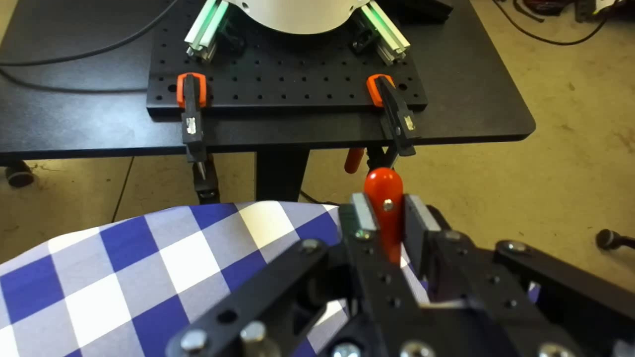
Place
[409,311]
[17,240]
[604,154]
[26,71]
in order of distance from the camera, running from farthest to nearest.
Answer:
[604,154]
[17,240]
[26,71]
[409,311]

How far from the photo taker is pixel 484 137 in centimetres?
43.1

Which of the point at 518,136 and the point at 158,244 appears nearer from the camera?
the point at 158,244

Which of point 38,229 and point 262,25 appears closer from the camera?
point 262,25

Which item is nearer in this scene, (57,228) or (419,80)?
(419,80)

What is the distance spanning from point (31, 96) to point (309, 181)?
3.124ft

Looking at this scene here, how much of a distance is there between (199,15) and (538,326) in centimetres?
41.8

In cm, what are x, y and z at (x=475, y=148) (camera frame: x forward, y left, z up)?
(150.2, -65.4, 12.5)

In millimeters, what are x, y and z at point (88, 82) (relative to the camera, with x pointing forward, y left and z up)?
(380, 239, 100)

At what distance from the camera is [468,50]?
51.0 centimetres

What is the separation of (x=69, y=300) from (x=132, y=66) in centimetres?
24.4

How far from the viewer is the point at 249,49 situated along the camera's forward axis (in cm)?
42.0

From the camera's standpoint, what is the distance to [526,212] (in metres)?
1.38

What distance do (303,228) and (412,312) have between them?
286 mm

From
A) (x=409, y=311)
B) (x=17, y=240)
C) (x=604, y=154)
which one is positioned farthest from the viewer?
(x=604, y=154)

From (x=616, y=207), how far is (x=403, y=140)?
156.1cm

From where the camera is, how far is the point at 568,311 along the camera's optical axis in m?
0.10

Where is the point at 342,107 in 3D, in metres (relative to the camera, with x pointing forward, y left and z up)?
(0.403, -0.028, 0.079)

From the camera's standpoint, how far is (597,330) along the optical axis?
3.88 inches

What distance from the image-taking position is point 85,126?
1.162 feet

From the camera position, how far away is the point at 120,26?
0.43 m

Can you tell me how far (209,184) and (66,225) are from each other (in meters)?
0.92

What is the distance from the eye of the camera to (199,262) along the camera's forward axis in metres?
0.34
